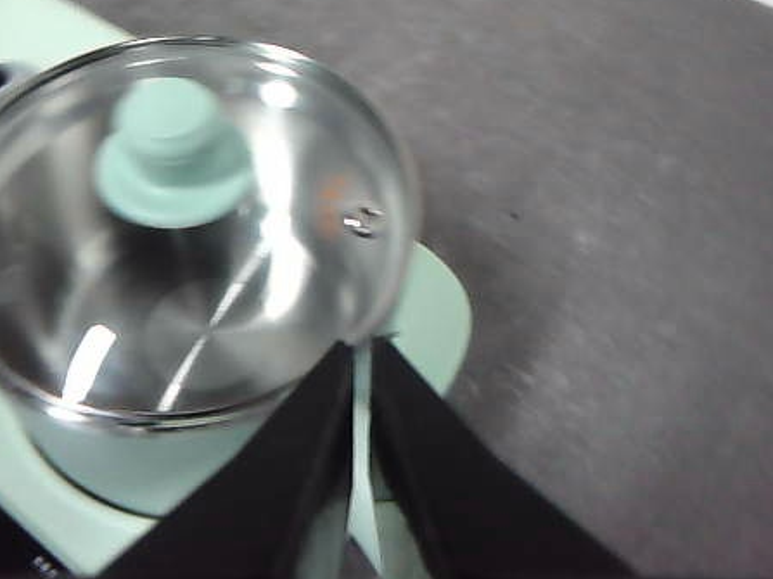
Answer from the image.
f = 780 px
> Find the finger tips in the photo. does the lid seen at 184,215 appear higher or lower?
higher
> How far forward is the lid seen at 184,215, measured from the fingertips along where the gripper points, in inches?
4.4 inches
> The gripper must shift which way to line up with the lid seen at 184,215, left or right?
left
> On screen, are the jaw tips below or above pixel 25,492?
above
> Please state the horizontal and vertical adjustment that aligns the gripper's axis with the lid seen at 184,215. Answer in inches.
left: 2.1 inches and down: 0.9 inches
